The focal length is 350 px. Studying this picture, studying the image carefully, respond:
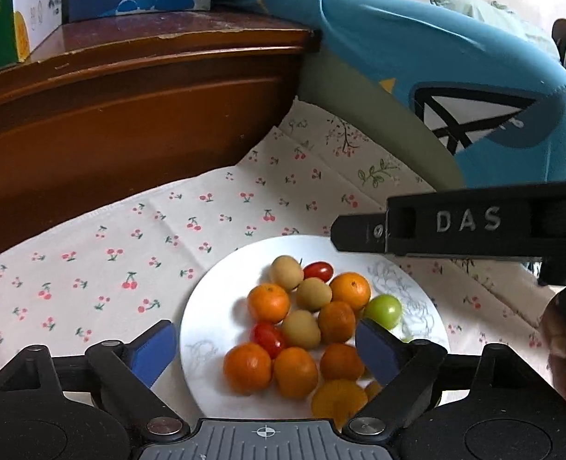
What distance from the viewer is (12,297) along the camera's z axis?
22.7 cm

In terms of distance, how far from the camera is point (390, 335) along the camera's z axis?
118 millimetres

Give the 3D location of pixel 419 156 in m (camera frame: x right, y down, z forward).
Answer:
(0.125, -0.067, 0.295)

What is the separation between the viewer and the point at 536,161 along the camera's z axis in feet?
0.664

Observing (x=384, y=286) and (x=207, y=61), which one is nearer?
(x=384, y=286)

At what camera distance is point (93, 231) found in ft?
0.979

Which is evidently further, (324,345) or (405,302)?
(405,302)

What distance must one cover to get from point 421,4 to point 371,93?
108 mm

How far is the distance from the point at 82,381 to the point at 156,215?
26.3cm

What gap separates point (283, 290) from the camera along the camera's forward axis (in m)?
0.254

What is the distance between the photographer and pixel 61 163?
295 millimetres

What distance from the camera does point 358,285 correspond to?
10.32 inches

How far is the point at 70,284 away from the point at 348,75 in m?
0.338

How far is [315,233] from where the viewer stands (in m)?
0.348

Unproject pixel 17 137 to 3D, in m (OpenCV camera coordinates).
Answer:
(-0.249, -0.090, 0.247)

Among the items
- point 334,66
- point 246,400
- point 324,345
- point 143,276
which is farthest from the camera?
point 334,66

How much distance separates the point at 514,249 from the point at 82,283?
0.295 metres

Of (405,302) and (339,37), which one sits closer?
(405,302)

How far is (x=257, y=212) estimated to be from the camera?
0.358 metres

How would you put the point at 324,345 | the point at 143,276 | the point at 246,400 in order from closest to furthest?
the point at 246,400
the point at 324,345
the point at 143,276

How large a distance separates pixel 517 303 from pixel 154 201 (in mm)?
367

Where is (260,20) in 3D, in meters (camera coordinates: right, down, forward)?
(-0.025, -0.253, 0.363)

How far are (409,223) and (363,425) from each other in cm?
7.2
